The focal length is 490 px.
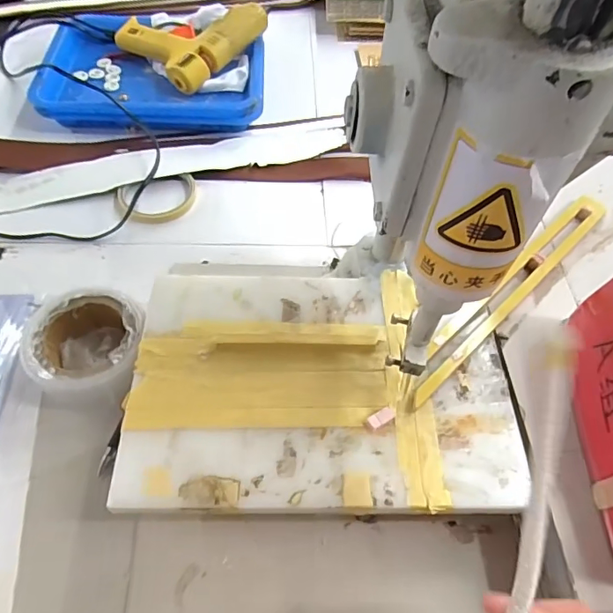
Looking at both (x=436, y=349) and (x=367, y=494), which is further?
(x=436, y=349)

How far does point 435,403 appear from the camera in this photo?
0.387 metres

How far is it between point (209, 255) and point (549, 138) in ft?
1.315

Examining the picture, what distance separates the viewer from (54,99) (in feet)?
2.004

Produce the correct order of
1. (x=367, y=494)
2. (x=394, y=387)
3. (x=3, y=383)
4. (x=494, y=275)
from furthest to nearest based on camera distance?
(x=3, y=383) > (x=394, y=387) > (x=367, y=494) > (x=494, y=275)

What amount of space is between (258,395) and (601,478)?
251mm

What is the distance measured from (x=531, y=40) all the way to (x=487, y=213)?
2.76 inches

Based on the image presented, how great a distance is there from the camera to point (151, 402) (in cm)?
37.3

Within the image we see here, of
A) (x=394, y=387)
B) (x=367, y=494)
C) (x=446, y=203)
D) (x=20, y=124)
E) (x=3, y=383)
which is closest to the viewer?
(x=446, y=203)

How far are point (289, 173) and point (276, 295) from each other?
0.765 feet

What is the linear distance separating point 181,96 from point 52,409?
0.430 m

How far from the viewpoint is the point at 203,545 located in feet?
1.233

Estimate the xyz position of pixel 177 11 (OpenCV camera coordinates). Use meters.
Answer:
(-0.187, -0.428, 0.716)

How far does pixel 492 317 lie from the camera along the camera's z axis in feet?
1.408

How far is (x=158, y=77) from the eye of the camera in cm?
67.3

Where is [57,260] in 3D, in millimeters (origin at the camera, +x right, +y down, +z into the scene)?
(-259, -48, 513)

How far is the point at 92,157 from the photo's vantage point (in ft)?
1.965

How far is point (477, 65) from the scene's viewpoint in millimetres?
173

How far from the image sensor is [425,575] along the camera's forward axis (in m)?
0.373

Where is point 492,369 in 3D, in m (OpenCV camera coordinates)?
(0.153, 0.052, 0.405)

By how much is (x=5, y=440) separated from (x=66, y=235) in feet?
0.734

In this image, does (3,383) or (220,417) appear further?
(3,383)
